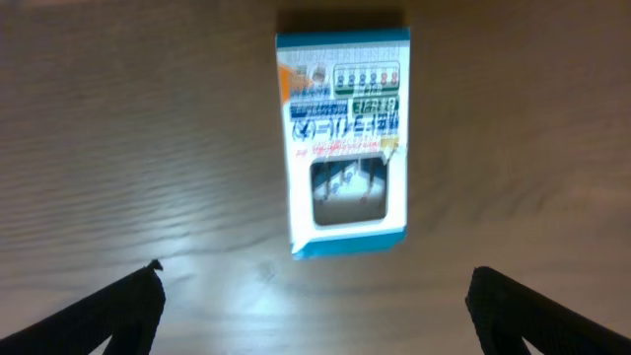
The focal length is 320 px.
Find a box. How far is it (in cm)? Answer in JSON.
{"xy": [342, 68], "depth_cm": 17.8}
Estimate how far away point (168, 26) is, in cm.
18.4
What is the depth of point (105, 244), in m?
0.218
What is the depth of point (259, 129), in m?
0.206
